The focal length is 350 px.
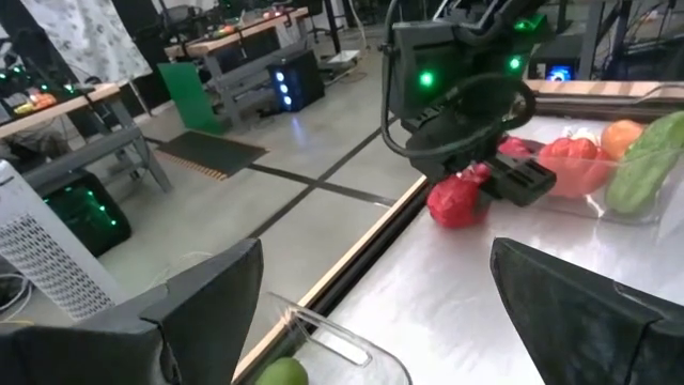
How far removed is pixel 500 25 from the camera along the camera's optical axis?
0.274 m

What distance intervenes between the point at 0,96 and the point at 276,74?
206.7 centimetres

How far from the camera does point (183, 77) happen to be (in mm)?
3370

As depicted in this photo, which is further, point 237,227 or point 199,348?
point 237,227

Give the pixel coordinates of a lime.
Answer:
[284,371]

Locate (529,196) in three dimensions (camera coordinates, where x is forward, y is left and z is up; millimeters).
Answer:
(349, -186, 0)

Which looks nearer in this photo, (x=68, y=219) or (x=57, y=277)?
(x=57, y=277)

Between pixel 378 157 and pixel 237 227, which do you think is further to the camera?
pixel 378 157

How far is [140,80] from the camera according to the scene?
4431mm

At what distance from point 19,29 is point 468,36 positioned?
5.082m

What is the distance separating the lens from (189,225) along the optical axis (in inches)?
90.40

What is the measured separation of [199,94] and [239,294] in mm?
3722

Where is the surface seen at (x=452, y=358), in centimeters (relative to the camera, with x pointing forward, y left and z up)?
(32.7, -10.2, -15.5)

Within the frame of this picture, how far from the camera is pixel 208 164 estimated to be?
118.99 inches

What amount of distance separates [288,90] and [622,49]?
2.793 m

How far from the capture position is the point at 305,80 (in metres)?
3.577

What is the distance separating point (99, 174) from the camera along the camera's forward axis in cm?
306.5

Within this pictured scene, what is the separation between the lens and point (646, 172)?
382 millimetres
